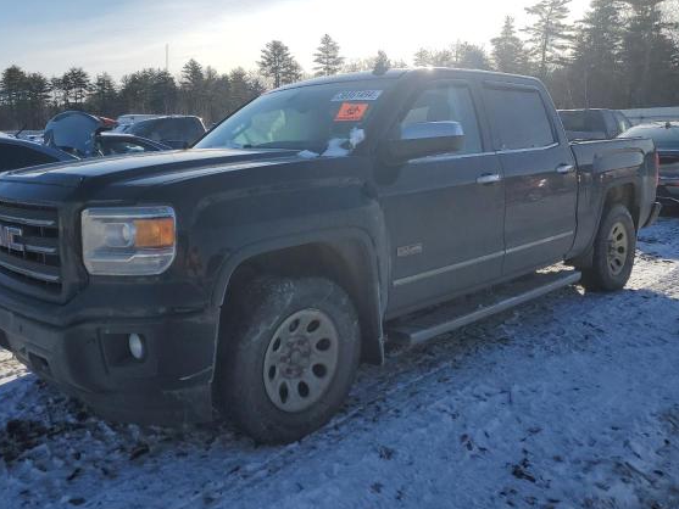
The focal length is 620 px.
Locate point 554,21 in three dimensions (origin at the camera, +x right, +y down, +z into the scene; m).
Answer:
(19.85, -21.63, 57.39)

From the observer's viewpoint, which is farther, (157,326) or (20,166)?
(20,166)

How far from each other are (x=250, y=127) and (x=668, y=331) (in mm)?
3502

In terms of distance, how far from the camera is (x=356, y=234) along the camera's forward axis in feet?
10.4

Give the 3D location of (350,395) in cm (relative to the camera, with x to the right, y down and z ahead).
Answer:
(7, 85, 371)

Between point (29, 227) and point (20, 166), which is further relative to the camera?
point (20, 166)

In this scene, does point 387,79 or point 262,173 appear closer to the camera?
point 262,173

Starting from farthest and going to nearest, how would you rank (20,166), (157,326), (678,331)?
(20,166), (678,331), (157,326)

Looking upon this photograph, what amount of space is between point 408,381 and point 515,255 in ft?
4.30

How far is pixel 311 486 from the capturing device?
109 inches

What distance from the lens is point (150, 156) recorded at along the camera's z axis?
344 cm

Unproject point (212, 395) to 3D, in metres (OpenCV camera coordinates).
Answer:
(-0.61, 0.68, 2.95)

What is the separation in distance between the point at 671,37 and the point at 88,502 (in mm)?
56803

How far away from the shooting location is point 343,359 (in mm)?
3260

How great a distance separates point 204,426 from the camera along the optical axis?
10.9 ft

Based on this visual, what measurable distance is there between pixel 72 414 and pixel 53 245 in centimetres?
117

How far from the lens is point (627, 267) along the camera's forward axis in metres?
5.99

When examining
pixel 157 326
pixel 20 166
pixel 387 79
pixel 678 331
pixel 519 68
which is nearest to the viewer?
pixel 157 326

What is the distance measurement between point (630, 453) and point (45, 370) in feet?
9.14

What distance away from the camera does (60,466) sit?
2898 millimetres

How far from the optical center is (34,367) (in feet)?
9.32

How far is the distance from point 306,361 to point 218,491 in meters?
0.75

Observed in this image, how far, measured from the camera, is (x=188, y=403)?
104 inches
